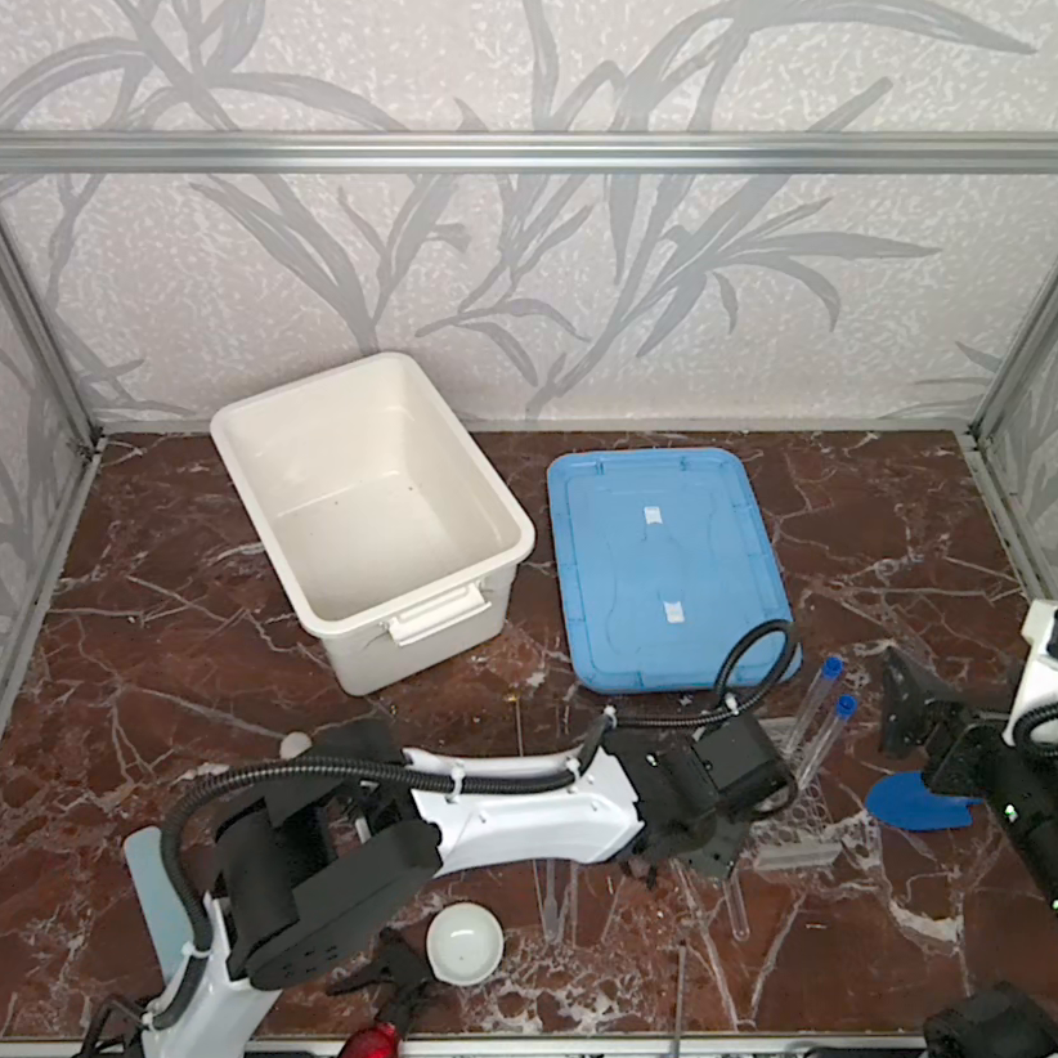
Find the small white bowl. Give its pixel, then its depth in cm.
(464, 940), 82.5 cm
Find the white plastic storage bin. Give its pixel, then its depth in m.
(400, 542), 1.118 m
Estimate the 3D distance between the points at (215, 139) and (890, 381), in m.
0.873
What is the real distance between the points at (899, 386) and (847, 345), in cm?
11.2
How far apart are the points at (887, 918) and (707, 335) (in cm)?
67.8
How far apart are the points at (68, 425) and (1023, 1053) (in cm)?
118.4
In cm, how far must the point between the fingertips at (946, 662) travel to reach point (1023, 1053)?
26.6
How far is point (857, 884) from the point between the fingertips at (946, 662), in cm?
29.2
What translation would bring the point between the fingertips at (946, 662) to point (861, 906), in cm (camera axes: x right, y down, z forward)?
0.3, 24.8, 16.6
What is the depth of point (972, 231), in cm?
106.7
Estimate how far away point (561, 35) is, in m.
0.903
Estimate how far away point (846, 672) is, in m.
1.012
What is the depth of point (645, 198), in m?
1.035
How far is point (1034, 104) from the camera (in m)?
0.956
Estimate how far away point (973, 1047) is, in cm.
65.7
